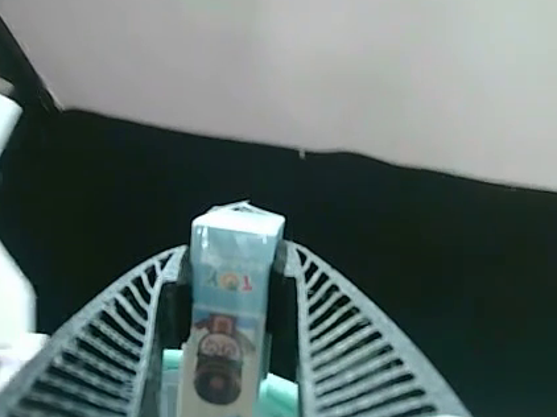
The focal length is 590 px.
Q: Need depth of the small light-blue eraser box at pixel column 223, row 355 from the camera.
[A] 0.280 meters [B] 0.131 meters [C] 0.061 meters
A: B
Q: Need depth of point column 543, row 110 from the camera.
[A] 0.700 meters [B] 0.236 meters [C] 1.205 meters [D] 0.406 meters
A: D
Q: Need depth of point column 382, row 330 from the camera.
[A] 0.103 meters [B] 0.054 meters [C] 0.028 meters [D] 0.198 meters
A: A
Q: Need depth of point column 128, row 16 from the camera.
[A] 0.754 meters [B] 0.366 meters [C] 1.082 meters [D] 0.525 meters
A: D
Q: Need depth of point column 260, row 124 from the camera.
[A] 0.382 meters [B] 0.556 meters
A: B
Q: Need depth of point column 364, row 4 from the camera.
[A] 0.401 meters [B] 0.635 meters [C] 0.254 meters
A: A
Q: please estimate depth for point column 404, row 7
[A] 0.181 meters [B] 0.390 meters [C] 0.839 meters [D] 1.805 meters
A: B
